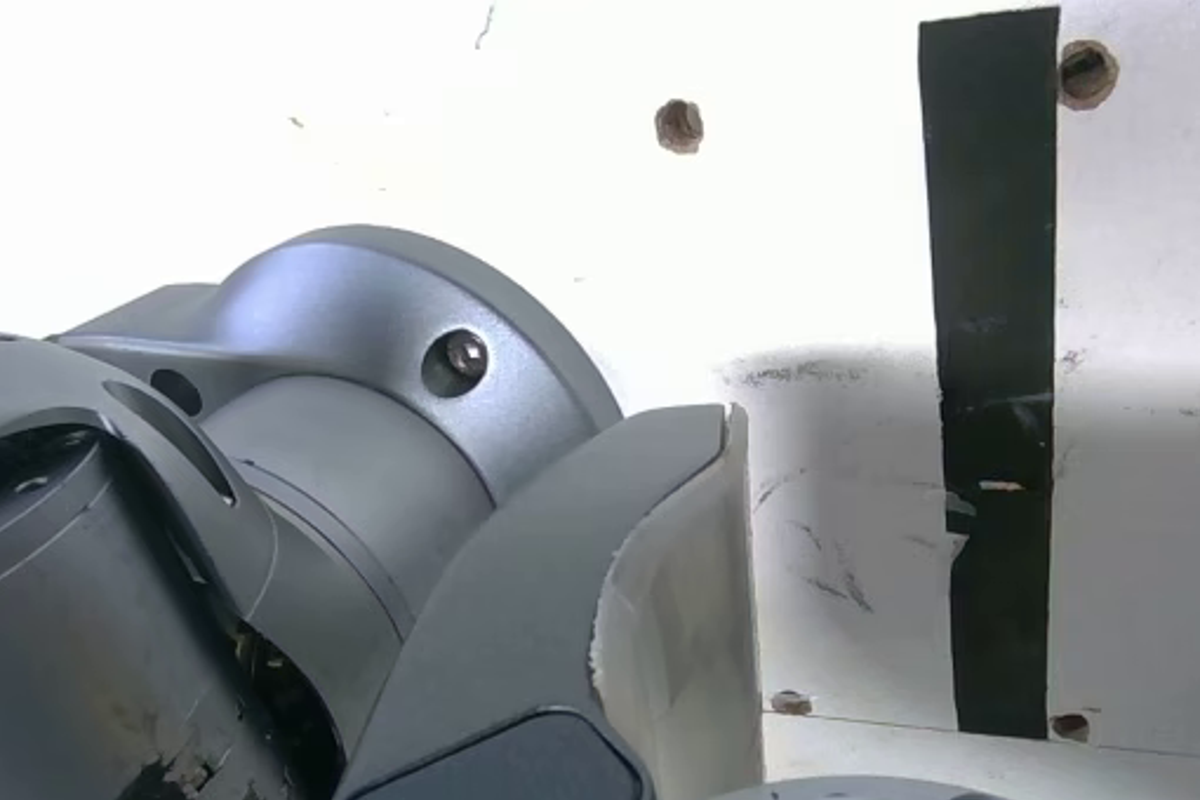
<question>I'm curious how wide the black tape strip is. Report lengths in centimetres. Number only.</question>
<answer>1.9</answer>
